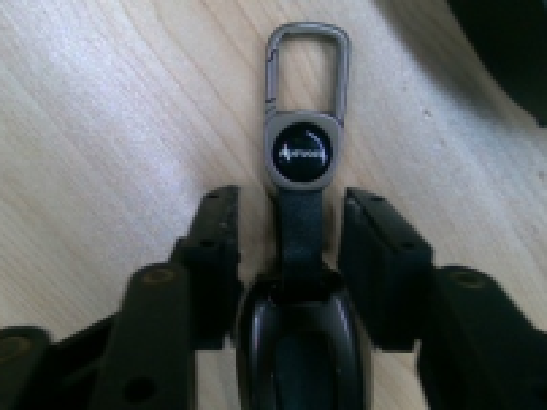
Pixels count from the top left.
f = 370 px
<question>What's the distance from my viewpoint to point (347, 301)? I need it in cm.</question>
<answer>9.1</answer>
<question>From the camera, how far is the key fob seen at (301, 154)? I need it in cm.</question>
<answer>8.4</answer>
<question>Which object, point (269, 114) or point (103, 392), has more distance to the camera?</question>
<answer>point (269, 114)</answer>
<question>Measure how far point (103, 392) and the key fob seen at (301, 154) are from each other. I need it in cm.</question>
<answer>5.8</answer>
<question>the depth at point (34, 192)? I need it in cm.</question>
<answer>10.8</answer>
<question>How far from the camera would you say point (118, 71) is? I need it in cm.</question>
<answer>9.9</answer>
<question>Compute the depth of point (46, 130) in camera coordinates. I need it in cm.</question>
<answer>10.3</answer>
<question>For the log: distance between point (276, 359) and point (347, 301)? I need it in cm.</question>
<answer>2.3</answer>
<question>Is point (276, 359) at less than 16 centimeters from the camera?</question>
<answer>yes</answer>
